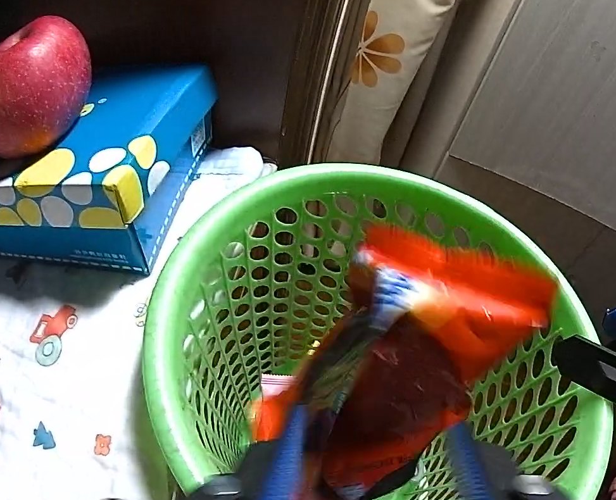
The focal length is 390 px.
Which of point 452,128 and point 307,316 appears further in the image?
point 452,128

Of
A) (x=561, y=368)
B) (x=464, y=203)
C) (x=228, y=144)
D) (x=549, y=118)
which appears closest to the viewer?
(x=561, y=368)

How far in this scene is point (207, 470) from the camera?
13.0 cm

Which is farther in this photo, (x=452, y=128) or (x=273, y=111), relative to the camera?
(x=452, y=128)

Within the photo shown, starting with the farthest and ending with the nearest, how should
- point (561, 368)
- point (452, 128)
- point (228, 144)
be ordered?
point (452, 128) → point (228, 144) → point (561, 368)

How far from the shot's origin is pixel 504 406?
0.26 meters

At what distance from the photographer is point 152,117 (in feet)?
0.73

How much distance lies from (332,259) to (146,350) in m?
0.18

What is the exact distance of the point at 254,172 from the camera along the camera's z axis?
1.029ft

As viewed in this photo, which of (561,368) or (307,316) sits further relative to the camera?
(307,316)

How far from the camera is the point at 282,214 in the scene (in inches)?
10.53

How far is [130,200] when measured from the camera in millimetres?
200

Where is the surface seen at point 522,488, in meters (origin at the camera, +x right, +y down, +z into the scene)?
(0.044, 0.049, 0.061)

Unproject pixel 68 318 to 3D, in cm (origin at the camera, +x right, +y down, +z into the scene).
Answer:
(-16.2, 3.7, 22.2)

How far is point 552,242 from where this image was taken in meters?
0.62

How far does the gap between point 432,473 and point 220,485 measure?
326 mm

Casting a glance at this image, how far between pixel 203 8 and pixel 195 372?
26.2cm

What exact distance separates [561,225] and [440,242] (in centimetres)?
45.5

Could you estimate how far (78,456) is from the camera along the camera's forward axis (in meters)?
0.17

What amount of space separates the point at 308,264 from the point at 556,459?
9.22 inches

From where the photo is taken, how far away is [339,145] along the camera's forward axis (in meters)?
0.70

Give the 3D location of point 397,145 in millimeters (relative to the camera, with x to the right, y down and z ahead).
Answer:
(188, -235, 823)

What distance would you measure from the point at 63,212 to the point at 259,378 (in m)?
0.24
